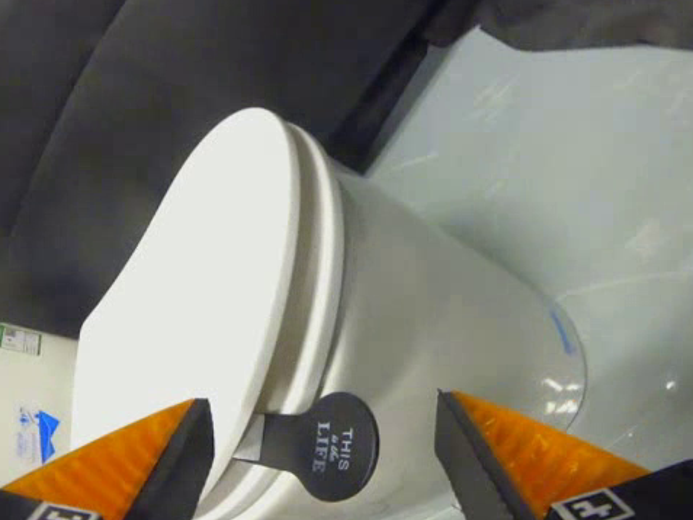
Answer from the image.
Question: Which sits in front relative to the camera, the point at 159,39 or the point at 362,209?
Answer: I'd say the point at 362,209.

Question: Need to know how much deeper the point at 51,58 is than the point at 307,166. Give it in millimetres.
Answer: The gap is 285 millimetres.

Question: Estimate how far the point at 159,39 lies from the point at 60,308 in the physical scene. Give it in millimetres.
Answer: About 668 millimetres.

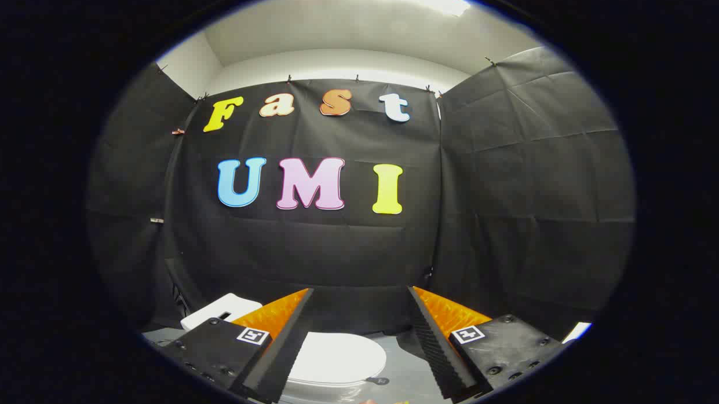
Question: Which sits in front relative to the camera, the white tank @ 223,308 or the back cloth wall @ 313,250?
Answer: I'd say the white tank.

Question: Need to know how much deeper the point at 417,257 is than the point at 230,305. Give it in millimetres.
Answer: The gap is 488 millimetres.

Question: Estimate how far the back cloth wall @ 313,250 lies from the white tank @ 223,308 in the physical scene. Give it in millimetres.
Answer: About 559 millimetres.

